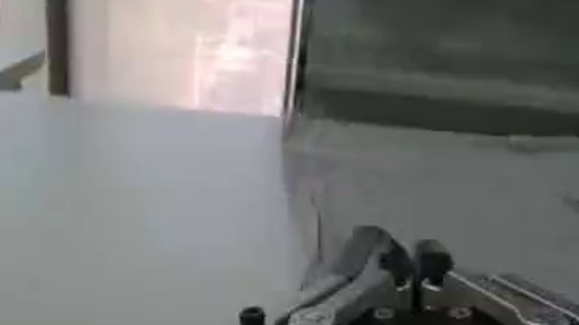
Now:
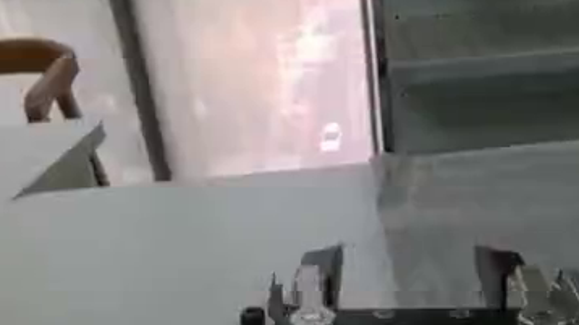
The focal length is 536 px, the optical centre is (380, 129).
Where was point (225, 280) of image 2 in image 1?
[154, 166]
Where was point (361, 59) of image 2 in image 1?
[281, 64]
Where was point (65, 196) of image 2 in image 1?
[9, 96]
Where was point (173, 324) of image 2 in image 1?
[112, 183]
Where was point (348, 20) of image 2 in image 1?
[276, 26]
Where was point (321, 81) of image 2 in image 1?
[239, 78]
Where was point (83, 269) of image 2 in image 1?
[32, 144]
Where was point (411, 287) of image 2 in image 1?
[296, 188]
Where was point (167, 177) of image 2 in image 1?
hidden
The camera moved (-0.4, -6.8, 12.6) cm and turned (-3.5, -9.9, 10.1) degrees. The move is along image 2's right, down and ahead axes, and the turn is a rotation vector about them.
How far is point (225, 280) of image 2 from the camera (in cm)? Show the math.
In image 1: (154, 166)
Lens distortion: small
Corrected for the turn = (154, 166) rotated by (3.5, 9.9, -10.1) degrees = (263, 161)
Shift in y = 161 − 280 = -119 px
Pixels from centre = 161 − 129 = 32 px
Depth = (focal length × move down − pixels from centre × move ahead) ÷ shift = (536 × (-6.8) − 32 × 12.6) ÷ (-119) = (-3644.8 − 403.2) ÷ (-119) = -4048 ÷ (-119) = 34.0 cm
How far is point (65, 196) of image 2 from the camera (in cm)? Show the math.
In image 1: (9, 96)
Lens distortion: small
Corrected for the turn = (9, 96) rotated by (3.5, 9.9, -10.1) degrees = (129, 120)
Shift in y = 120 − 196 = -76 px
Pixels from centre = 120 − 129 = -9 px
Depth = (focal length × move down − pixels from centre × move ahead) ÷ shift = (536 × (-6.8) − (-9) × 12.6) ÷ (-76) = (-3644.8 − (-113.4)) ÷ (-76) = -3531.4 ÷ (-76) = 46.5 cm
